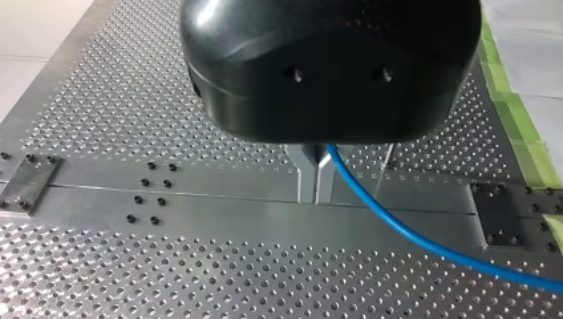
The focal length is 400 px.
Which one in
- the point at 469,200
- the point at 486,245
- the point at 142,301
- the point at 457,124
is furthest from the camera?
the point at 457,124

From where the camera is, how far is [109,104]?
0.661 metres

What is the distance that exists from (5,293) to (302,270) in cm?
33.3

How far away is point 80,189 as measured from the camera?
21.46 inches

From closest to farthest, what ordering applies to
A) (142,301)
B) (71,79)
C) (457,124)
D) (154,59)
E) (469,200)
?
(142,301) → (469,200) → (457,124) → (71,79) → (154,59)

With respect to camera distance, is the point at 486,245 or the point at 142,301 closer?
the point at 142,301

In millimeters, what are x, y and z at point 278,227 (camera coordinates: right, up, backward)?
(-10, -71, -513)

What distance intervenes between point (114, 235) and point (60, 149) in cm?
18.5

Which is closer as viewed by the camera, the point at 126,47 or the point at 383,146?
the point at 383,146

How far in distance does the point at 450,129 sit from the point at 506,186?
0.125 meters

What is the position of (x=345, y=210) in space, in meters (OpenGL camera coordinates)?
(0.079, -0.051, -0.533)

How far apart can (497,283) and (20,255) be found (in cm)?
56.2

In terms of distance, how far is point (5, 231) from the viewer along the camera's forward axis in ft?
1.642

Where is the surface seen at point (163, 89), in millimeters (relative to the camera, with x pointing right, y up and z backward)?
(-208, 140, -688)

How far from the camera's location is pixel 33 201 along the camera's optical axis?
0.526 meters

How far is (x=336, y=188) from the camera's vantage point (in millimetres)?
559

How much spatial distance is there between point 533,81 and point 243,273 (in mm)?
628

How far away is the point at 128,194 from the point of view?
542mm

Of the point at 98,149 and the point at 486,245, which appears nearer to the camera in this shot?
the point at 486,245

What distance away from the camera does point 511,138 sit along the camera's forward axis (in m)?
0.630

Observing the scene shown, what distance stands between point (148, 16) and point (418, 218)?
674mm

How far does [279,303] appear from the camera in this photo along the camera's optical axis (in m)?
0.454

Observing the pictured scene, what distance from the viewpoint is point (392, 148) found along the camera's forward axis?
570 millimetres
